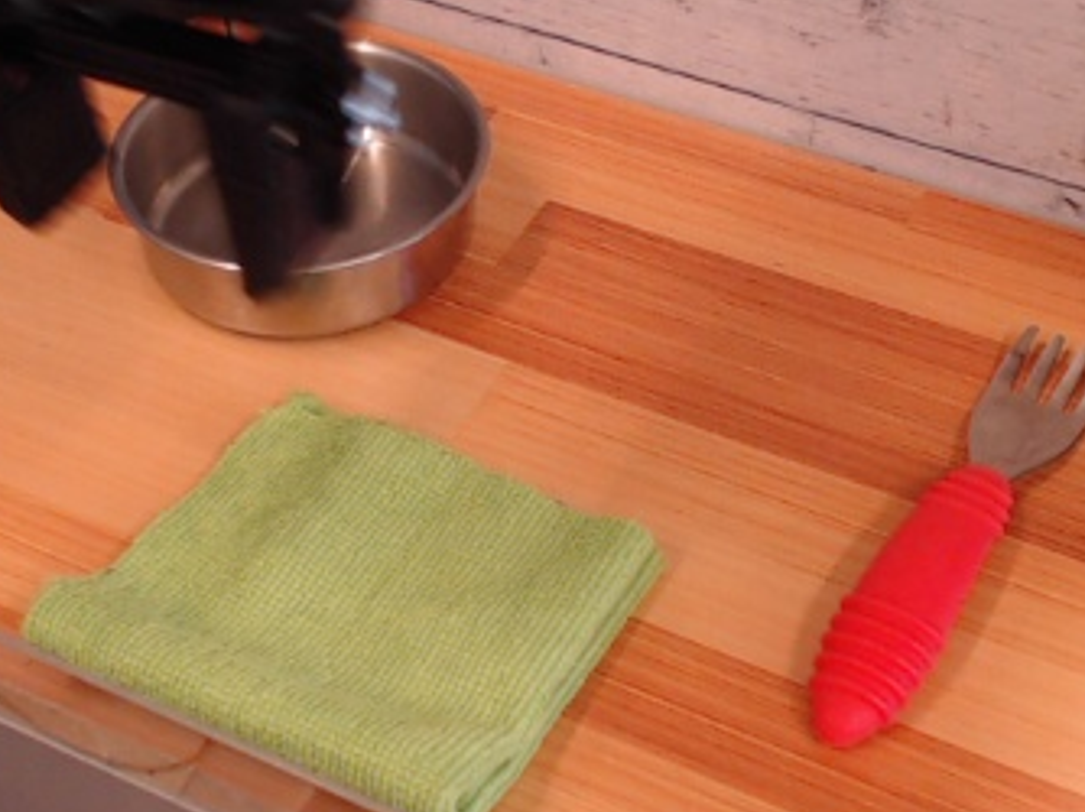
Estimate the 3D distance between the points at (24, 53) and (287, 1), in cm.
6.6
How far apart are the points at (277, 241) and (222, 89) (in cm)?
3.3
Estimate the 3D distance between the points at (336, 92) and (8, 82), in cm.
7.4
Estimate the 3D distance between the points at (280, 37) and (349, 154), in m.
0.035
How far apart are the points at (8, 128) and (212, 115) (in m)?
0.059
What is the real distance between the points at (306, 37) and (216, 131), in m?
0.022
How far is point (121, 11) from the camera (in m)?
0.355
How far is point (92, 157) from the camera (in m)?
0.400
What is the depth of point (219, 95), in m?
0.332
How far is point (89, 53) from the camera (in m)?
0.353
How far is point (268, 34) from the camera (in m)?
0.335
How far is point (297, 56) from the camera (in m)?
0.332
